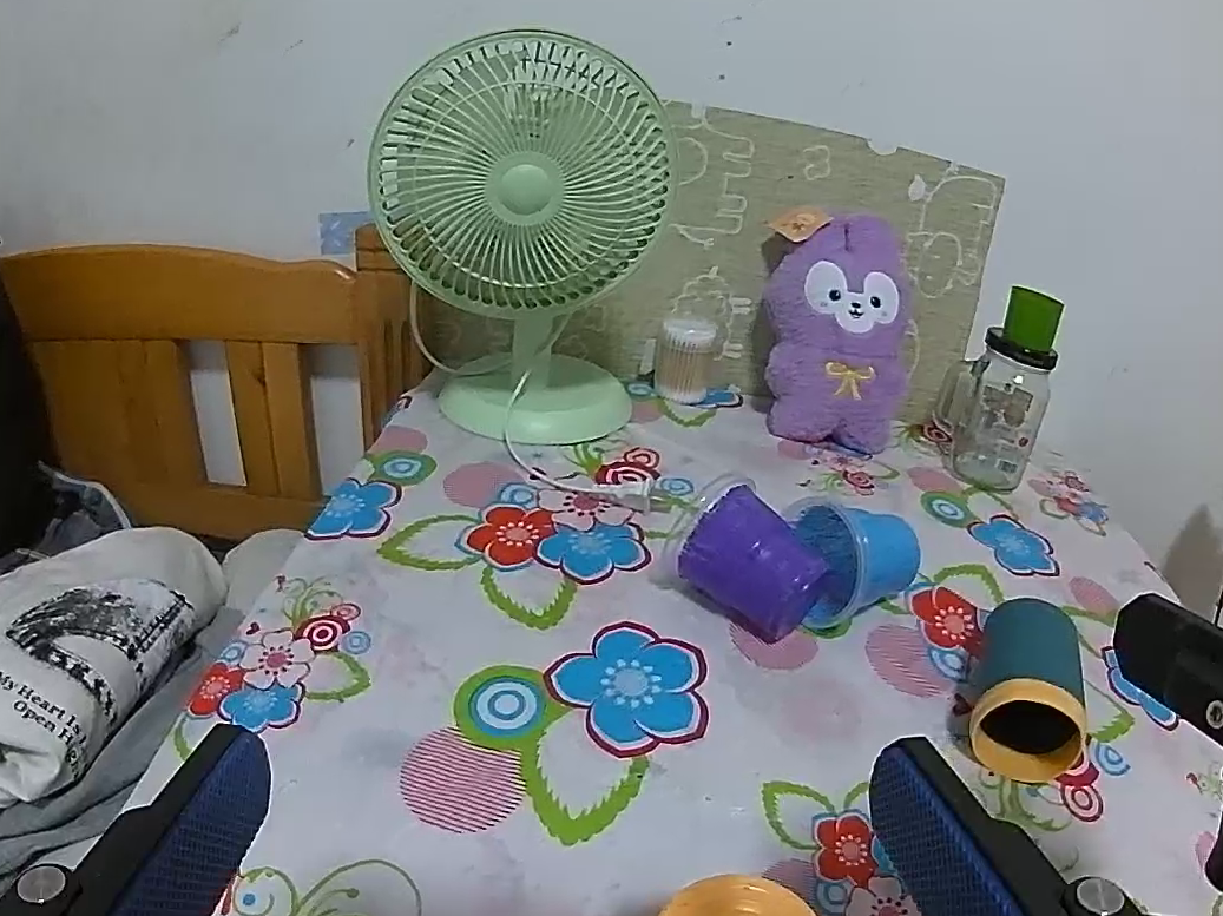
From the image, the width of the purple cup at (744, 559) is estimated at 3.3in.
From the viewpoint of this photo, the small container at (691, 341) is 25.9in away.
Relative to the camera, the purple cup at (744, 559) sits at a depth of 15.1in.
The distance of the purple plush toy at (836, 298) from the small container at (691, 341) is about 5.6in.
